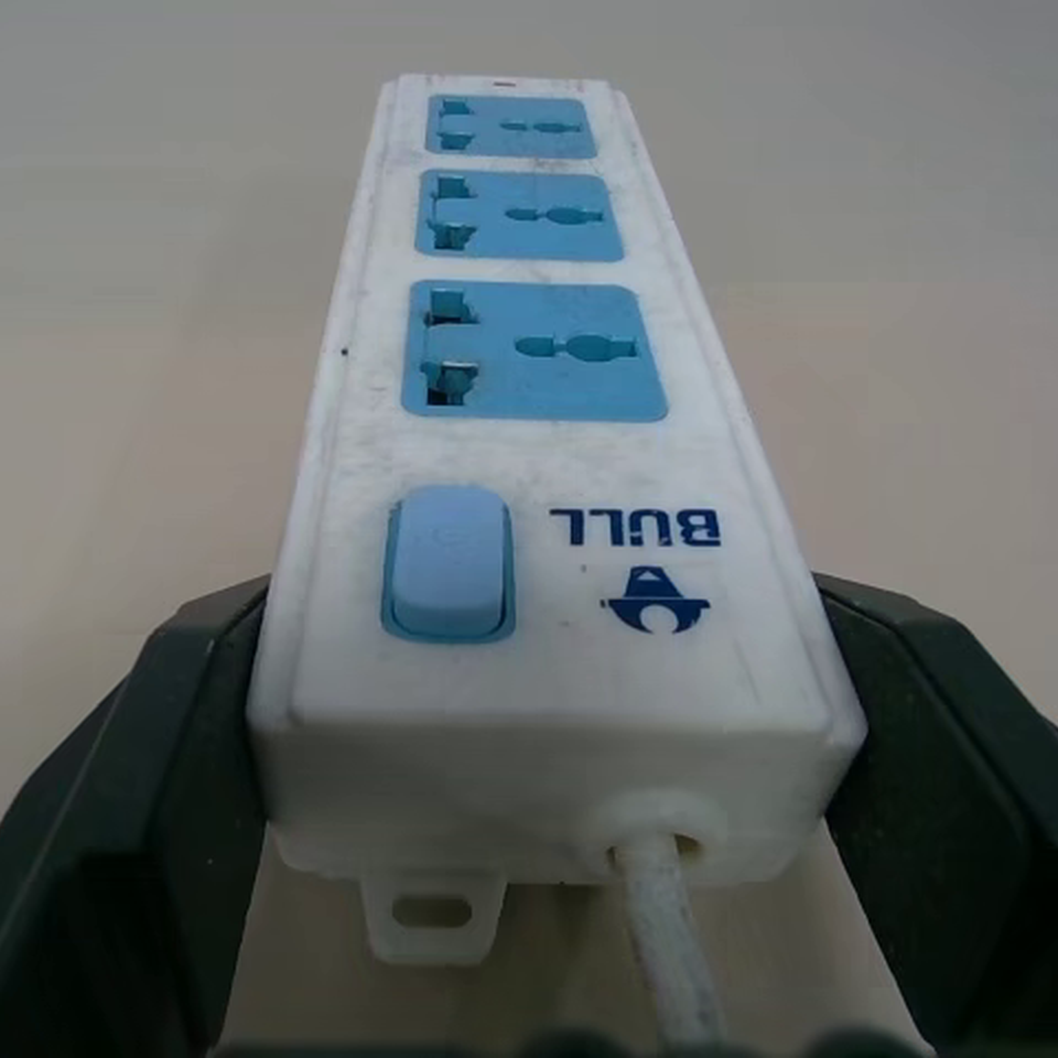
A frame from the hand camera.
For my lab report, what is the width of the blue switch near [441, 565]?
Something like 1.2 centimetres.

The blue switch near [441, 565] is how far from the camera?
Approximately 8.1 centimetres.

